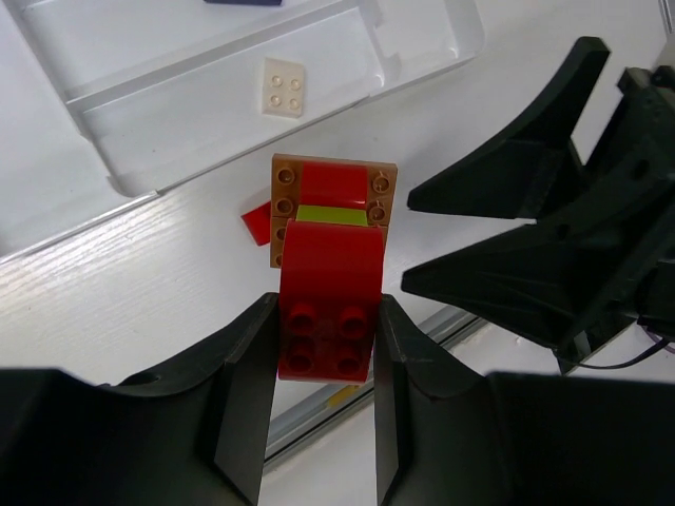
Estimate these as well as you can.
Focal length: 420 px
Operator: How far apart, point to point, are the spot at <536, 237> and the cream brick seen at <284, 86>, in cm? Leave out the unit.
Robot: 27.3
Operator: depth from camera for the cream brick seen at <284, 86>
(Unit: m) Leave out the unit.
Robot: 0.363
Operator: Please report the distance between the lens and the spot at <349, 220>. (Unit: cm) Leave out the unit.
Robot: 18.5
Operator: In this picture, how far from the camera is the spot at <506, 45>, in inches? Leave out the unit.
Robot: 17.3
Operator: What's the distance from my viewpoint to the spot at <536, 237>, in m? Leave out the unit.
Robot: 0.167
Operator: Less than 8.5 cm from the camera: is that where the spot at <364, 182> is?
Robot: no
